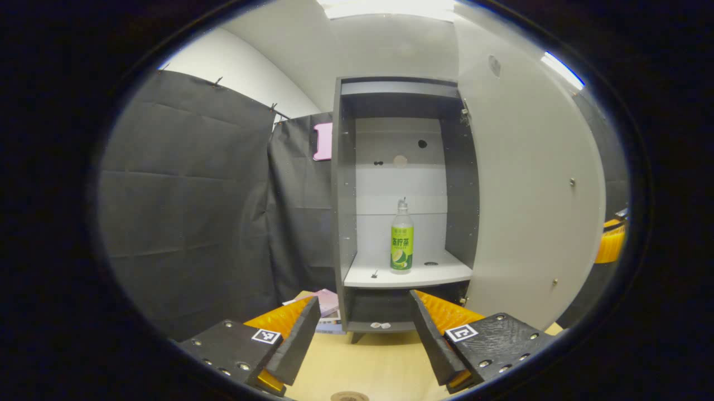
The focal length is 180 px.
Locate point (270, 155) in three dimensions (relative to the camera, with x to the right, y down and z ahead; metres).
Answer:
(-0.695, -0.439, 1.274)

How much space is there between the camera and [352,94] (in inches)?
18.37

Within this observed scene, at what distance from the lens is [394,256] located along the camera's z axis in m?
0.518

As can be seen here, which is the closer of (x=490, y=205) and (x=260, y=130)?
(x=490, y=205)

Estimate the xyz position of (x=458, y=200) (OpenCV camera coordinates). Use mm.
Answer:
(377, -12, 585)

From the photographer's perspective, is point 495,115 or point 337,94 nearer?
point 495,115

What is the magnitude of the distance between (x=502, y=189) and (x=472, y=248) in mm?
252

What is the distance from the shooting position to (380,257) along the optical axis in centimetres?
69.3

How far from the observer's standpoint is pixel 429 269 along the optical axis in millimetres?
522

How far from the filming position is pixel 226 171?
0.878 m

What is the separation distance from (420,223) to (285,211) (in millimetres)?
909

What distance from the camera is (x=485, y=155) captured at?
35.7 centimetres

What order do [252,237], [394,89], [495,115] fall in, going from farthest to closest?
[252,237] → [394,89] → [495,115]

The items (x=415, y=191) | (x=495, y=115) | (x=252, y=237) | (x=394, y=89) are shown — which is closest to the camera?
(x=495, y=115)

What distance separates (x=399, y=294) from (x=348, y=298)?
0.312 m

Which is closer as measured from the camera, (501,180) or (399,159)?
(501,180)

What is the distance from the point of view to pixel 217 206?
807 millimetres

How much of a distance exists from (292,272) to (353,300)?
28.05 inches

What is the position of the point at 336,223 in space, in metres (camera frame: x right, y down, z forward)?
(-0.050, 0.054, 0.431)

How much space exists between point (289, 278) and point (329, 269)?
32.7cm

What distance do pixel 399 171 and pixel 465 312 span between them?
72.5 cm

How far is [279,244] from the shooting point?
1.154 m

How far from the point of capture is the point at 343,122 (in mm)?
495
